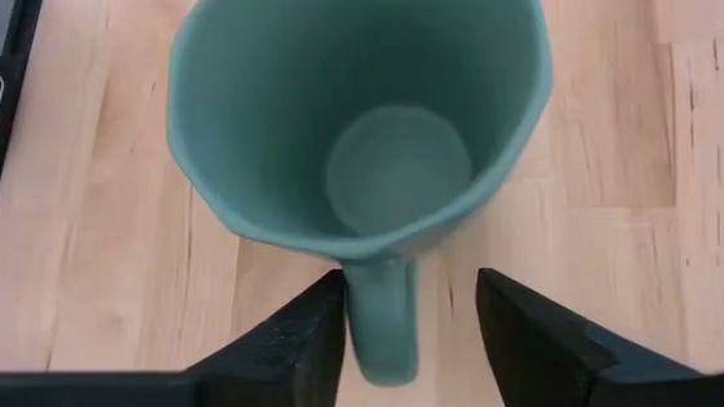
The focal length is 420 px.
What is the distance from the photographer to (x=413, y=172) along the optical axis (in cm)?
17.7

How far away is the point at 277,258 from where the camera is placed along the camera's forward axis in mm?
186

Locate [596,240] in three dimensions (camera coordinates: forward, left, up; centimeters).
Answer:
(15.9, -9.4, -1.5)

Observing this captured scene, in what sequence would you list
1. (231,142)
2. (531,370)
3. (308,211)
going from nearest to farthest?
(531,370) → (231,142) → (308,211)

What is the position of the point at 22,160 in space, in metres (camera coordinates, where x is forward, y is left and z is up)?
(0.231, 0.185, 0.024)

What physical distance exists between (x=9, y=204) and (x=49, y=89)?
67 millimetres

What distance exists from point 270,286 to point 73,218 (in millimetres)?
115

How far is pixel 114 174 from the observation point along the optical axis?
215mm

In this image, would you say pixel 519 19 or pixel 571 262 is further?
pixel 571 262

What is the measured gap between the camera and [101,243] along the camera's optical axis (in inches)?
8.16

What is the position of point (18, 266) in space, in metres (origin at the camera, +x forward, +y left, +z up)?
(0.215, 0.175, -0.032)

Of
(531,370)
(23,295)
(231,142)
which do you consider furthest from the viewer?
(23,295)

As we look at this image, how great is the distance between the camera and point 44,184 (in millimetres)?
223

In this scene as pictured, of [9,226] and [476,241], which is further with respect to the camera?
[9,226]

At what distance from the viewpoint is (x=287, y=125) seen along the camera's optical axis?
0.15 meters

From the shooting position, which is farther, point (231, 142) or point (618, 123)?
point (618, 123)

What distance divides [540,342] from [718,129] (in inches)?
5.98

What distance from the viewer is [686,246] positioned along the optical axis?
0.15 m

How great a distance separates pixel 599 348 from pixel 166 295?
0.604ft

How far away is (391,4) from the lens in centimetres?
12.8

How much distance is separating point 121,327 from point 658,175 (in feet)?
0.80

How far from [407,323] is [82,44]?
254 mm

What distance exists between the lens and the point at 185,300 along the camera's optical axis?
19.0cm
